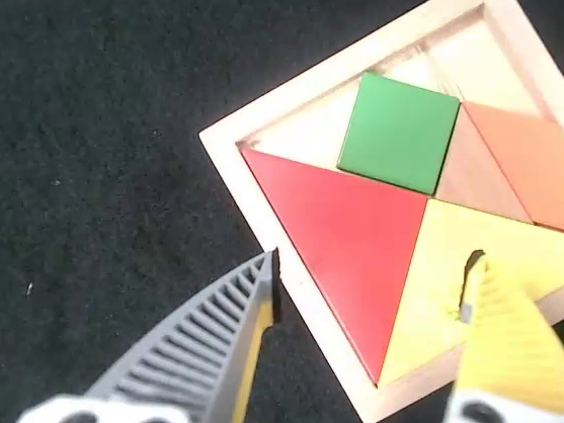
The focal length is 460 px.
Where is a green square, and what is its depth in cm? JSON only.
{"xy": [398, 131], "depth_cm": 16.1}
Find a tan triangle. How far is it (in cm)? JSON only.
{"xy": [475, 186], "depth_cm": 16.0}
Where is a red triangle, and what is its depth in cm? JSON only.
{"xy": [344, 233], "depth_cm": 16.2}
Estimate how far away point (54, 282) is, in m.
0.174
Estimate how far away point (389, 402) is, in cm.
16.2
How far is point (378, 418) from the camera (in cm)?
16.2
